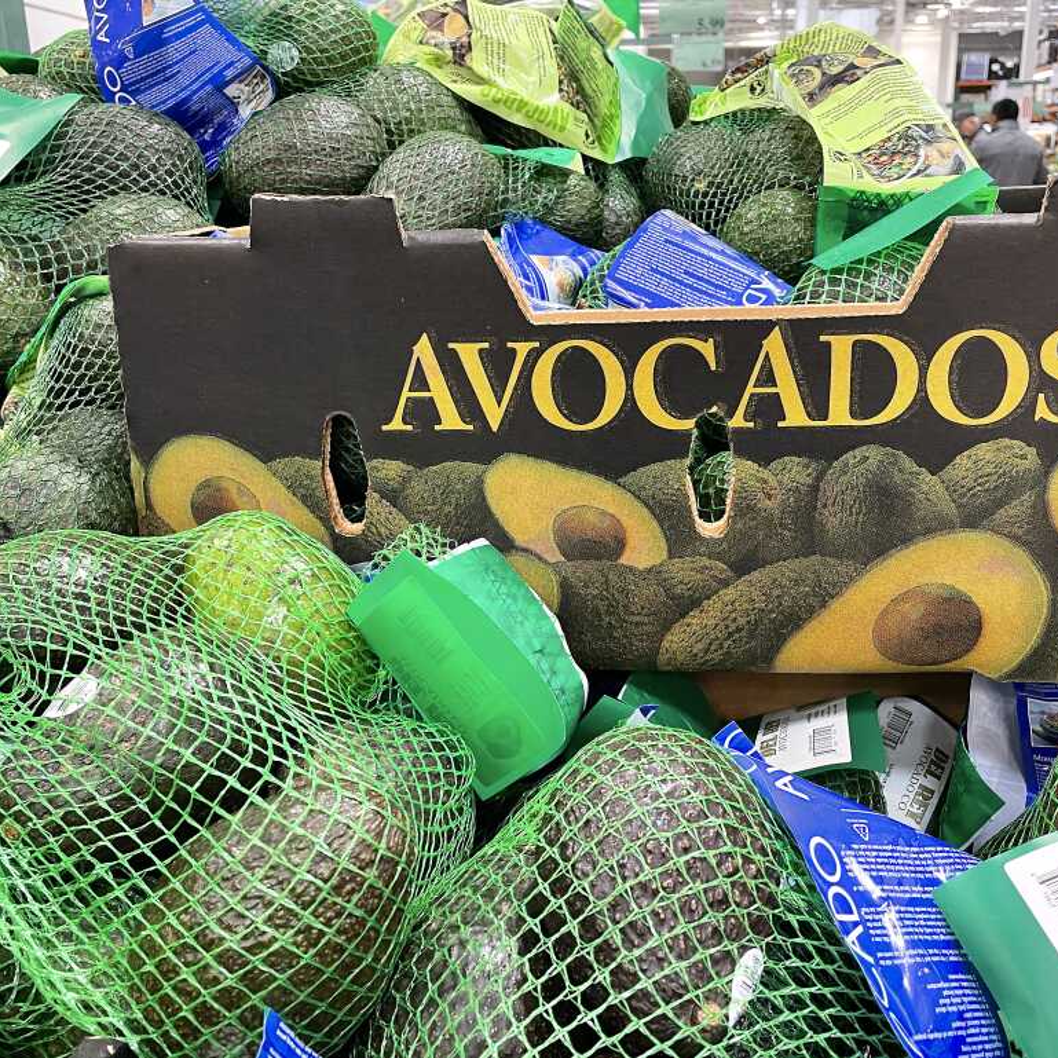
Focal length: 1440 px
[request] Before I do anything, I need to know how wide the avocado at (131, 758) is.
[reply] Close to 0.060 m.
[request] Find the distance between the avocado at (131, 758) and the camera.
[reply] 0.437 m.
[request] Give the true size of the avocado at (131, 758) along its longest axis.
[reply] Probably 0.095 m.
